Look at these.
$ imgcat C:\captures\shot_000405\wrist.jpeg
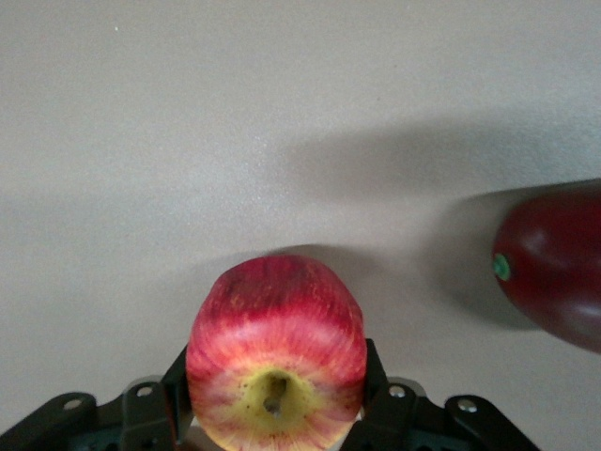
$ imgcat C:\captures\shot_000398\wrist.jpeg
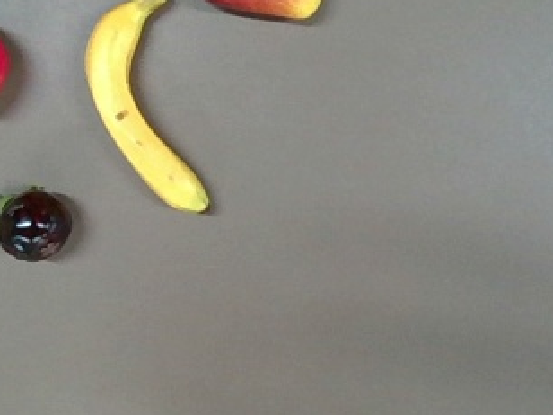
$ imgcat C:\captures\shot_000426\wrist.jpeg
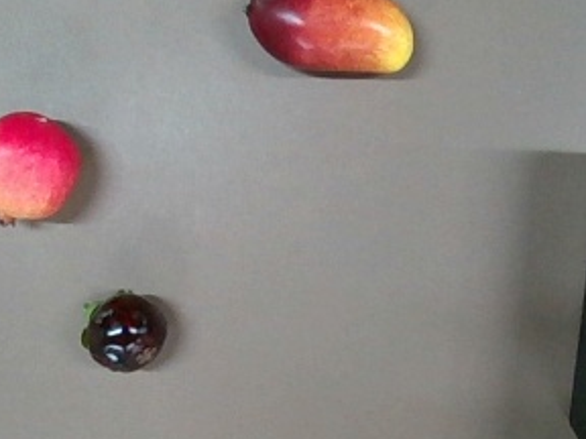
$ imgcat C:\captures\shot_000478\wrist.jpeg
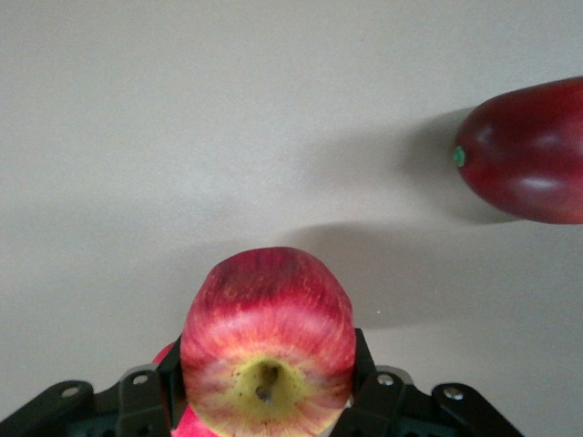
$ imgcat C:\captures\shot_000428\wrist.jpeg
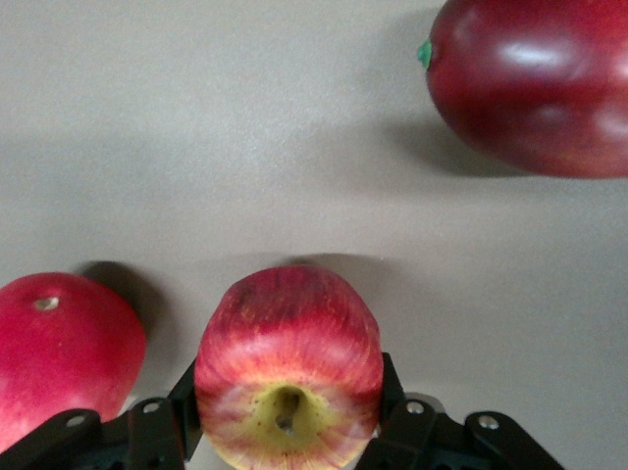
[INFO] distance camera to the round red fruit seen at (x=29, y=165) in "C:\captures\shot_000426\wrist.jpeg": 57.4 cm
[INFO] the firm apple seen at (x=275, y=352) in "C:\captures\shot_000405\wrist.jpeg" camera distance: 11.4 cm
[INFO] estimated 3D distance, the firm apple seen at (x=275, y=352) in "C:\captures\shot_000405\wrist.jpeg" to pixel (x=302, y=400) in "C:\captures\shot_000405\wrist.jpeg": 2.2 cm
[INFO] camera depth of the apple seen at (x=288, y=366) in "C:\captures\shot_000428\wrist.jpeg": 11.6 cm
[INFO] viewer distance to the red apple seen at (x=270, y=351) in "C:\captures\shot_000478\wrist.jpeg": 11.6 cm
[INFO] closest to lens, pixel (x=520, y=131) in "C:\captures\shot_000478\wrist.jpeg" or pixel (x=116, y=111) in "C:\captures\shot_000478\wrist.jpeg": pixel (x=520, y=131) in "C:\captures\shot_000478\wrist.jpeg"
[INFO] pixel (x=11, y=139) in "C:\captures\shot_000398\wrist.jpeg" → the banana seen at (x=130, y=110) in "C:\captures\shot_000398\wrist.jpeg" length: 12.0 cm
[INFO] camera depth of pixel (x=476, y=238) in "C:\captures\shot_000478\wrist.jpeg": 19.9 cm
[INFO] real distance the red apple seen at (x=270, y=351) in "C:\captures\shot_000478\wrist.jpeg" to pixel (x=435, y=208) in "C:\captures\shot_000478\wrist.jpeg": 13.2 cm
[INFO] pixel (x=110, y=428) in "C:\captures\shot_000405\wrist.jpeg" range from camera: 10.3 cm
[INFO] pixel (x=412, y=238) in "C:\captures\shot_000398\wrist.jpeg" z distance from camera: 62.4 cm
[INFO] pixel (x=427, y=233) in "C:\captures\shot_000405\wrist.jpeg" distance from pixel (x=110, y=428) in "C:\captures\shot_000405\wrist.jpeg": 14.0 cm
